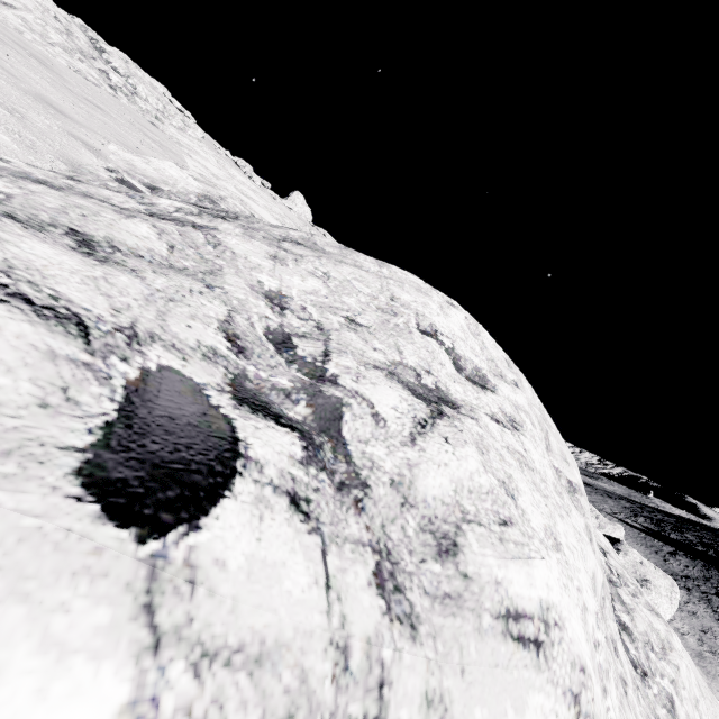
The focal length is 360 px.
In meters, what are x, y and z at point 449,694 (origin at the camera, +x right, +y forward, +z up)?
(0.45, 1.81, -1.69)

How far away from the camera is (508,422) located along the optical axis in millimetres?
4180

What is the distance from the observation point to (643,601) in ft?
22.7

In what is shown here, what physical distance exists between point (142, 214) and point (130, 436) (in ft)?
9.21

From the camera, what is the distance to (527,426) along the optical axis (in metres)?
4.52

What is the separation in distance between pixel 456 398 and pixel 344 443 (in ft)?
5.87

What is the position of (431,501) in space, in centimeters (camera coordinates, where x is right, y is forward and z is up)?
(52, 257, -102)

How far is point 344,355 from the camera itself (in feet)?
10.8

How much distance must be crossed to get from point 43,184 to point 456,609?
13.8 feet

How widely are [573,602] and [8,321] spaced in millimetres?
3792

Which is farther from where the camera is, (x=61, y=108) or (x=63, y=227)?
(x=61, y=108)

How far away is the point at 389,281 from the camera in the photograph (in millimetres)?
5039

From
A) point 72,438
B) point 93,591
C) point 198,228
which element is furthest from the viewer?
point 198,228

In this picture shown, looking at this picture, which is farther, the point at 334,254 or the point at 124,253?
the point at 334,254

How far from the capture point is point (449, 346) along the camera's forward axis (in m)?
4.63

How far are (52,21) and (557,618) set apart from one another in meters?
18.1

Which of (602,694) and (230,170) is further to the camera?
(230,170)

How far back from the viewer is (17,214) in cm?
224

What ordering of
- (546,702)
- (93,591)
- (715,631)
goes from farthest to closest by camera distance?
(715,631) → (546,702) → (93,591)

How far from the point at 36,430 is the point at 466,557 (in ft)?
7.85

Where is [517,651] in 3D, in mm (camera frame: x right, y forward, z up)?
(951, 2166, -1757)

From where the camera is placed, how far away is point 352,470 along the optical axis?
2.44 m

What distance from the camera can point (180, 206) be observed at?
408cm
